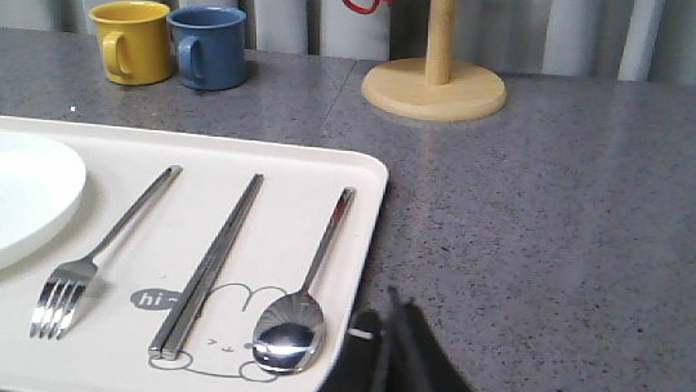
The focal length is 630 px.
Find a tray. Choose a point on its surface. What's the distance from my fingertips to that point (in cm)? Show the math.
Where the fingertips would meet: at (395, 357), depth ~ 11.7 cm
Tray: at (97, 369), depth ~ 32.0 cm
Ahead = object depth - fingertip depth = 32.0 - 11.7 = 20.3 cm
Right of the fingertips ~ -14.4 cm
Down from the fingertips ~ 6.1 cm
Total distance = sqrt(ahead**2 + right**2 + down**2) = sqrt(20.3**2 + (-14.4)**2 + 6.1**2) = 25.6 cm
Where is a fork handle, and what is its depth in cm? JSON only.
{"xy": [174, 169], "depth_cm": 49.2}
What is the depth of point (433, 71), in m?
0.642
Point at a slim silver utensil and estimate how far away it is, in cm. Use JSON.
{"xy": [63, 289], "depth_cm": 35.0}
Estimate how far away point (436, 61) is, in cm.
63.7
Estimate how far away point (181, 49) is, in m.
0.605
